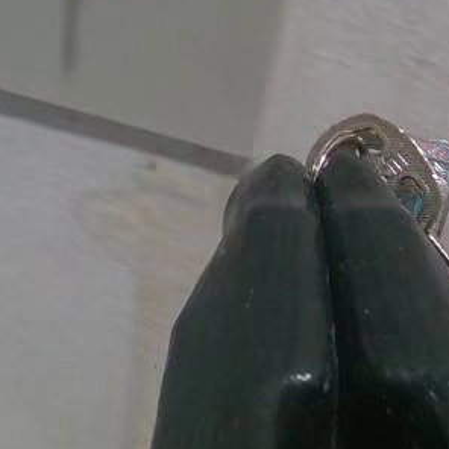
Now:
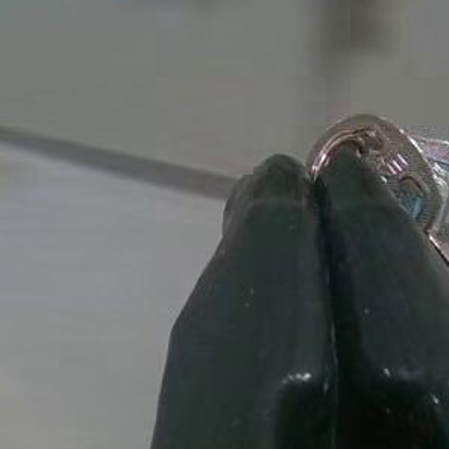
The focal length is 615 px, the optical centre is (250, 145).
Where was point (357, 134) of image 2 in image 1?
on the gripper
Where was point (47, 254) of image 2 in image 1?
out of view
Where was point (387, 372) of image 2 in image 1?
on the gripper
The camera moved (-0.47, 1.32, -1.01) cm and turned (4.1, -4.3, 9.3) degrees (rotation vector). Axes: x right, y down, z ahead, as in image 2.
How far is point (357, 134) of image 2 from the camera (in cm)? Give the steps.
Match in image 1: it moves with the camera, so can't triangulate
Depth ≈ 11.2 cm
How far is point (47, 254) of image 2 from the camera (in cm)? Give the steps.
Match in image 1: out of view, so can't triangulate
Depth ≈ 26.2 cm
